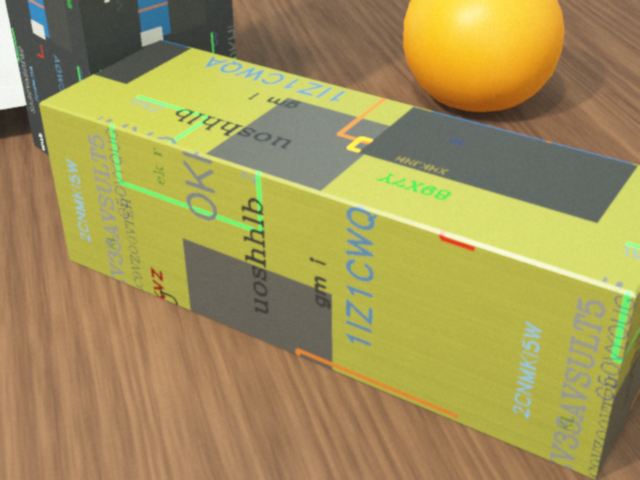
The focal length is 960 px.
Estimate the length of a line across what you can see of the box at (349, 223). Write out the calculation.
Real span ≈ 9.2 cm
Edges: (295, 353), (400, 103)
Apparent span = √((400 - 295)² + (353 - 103)²) = 271 px
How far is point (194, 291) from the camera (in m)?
0.339
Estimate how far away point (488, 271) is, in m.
0.263
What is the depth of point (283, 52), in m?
0.536
